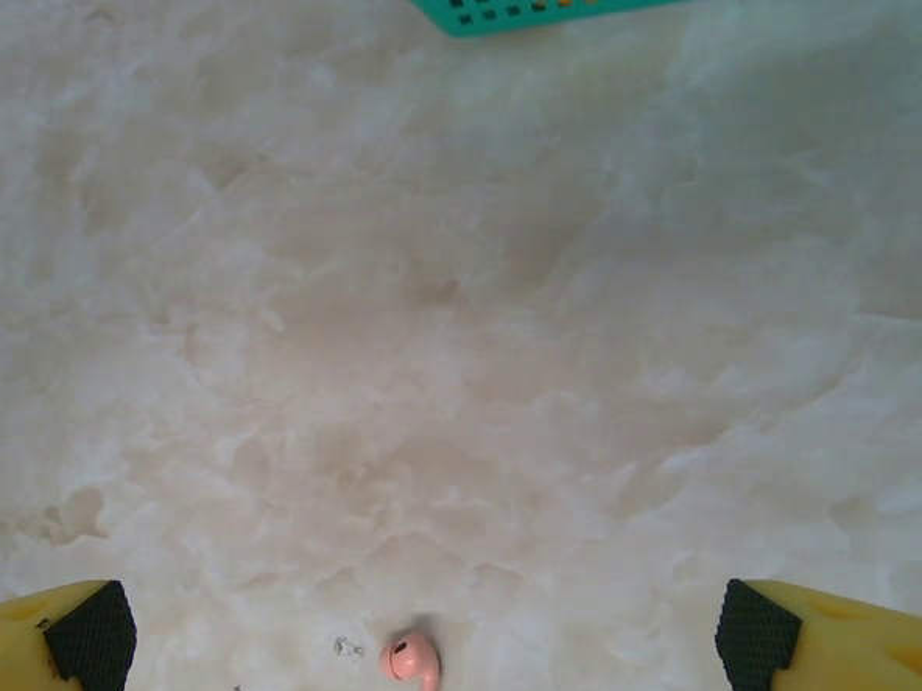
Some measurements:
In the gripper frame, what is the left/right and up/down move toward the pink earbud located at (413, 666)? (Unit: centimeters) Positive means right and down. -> (-0.4, 12.2)
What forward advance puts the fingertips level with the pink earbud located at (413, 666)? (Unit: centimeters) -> 8.9
